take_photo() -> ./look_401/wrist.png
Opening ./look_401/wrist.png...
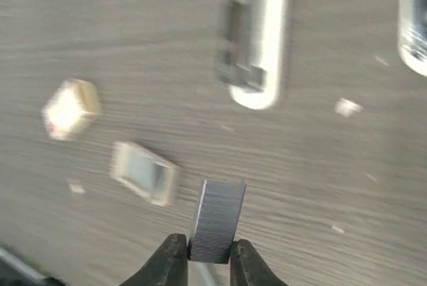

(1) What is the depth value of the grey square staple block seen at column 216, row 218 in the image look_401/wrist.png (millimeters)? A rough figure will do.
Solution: 146
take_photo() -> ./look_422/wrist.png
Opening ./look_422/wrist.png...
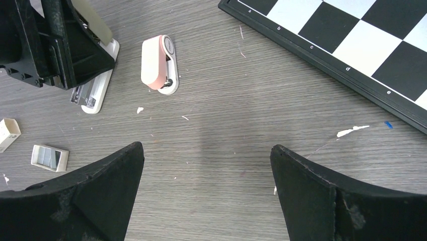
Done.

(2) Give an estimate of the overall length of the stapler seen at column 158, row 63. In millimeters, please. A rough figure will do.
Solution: 62
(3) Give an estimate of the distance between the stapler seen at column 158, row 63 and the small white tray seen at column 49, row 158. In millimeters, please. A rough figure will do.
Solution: 224
